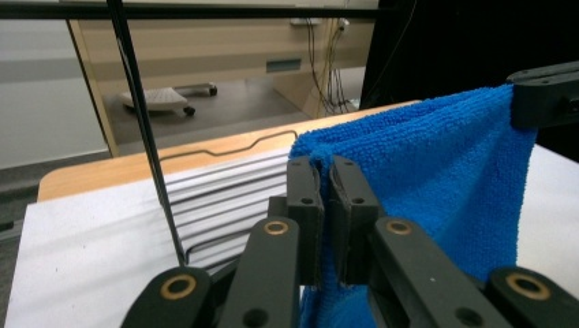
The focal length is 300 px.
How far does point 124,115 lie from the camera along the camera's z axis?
67.66 inches

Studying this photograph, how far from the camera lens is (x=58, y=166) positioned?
1.239 meters

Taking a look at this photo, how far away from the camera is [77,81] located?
44.33 inches

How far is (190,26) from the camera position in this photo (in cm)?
126.0

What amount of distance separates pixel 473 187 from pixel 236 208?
0.877ft

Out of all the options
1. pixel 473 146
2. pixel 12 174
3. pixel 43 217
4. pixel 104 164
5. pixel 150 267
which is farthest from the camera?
pixel 12 174

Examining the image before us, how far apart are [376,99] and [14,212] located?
5.426ft

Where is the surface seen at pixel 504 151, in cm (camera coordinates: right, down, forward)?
(11.3, -0.7, 15.5)

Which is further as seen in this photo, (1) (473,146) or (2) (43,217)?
(2) (43,217)

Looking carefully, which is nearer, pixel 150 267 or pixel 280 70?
pixel 150 267

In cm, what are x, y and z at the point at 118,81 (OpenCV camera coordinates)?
(-71.8, -34.6, 123.1)

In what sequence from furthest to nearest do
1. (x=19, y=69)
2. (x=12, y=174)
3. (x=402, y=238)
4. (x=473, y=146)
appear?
(x=12, y=174)
(x=19, y=69)
(x=473, y=146)
(x=402, y=238)

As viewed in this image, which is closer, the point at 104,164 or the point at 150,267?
the point at 150,267

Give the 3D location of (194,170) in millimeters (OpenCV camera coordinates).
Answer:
(-135, 8, 419)

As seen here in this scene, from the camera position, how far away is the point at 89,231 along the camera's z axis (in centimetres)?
31.2

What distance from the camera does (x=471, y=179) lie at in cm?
15.1

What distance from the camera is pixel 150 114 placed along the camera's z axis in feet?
5.816

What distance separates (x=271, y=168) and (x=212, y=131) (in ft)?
4.345

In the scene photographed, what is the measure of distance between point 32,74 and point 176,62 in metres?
0.511

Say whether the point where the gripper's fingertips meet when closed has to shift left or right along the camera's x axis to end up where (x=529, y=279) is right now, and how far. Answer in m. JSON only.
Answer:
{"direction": "right", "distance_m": 0.036}

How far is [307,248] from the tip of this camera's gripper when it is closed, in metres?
0.038

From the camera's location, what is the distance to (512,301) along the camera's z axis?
0.052m

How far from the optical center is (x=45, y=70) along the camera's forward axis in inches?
41.60

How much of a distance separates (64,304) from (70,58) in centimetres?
114.7

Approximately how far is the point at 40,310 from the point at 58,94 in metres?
1.167

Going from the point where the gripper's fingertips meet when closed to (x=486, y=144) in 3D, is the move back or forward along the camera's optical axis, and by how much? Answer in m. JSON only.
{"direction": "forward", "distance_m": 0.036}

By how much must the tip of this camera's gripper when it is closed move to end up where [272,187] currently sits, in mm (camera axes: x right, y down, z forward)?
(-33, 24, 287)
